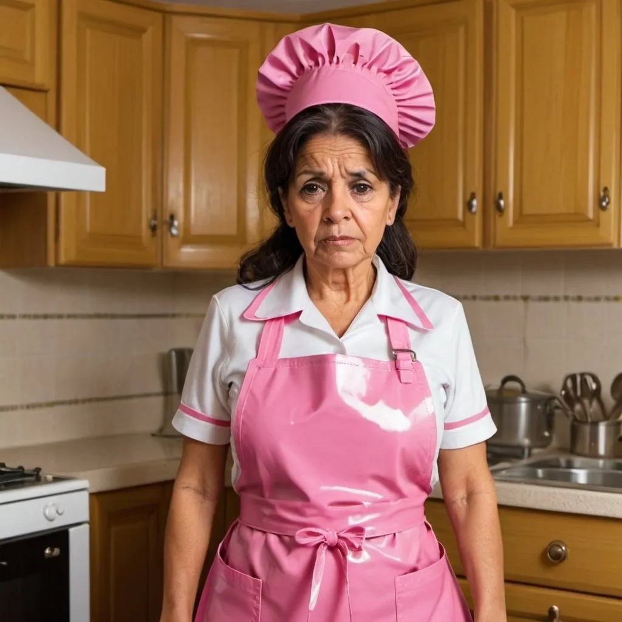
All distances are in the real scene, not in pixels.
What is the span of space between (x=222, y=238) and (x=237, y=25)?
66 centimetres

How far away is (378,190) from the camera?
1541 mm

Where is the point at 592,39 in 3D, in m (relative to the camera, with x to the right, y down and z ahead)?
(0.75, -0.72, 2.65)

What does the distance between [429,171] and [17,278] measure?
50.6 inches

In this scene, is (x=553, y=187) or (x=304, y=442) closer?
(x=304, y=442)

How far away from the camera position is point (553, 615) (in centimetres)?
233

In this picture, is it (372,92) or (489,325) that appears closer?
(372,92)

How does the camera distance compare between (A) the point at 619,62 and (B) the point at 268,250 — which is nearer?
(B) the point at 268,250

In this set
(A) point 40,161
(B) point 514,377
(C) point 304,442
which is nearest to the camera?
(C) point 304,442

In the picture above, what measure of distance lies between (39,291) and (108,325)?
0.29 m

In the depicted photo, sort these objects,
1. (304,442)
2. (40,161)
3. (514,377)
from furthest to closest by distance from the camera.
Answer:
1. (514,377)
2. (40,161)
3. (304,442)

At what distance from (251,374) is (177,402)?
6.48 ft

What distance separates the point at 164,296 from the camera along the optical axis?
11.5 feet

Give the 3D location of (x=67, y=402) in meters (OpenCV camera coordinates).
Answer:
(-0.78, 0.29, 3.20)

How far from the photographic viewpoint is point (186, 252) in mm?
3066

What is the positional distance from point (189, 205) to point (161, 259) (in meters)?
0.19

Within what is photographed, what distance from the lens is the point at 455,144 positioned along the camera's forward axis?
284 centimetres

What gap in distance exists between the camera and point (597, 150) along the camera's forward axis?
2641mm

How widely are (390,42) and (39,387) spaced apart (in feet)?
6.46

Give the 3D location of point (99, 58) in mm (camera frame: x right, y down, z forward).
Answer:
(-608, -729, 2877)

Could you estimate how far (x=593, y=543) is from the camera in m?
2.29

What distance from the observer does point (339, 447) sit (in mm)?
1486

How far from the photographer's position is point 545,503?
2338 millimetres
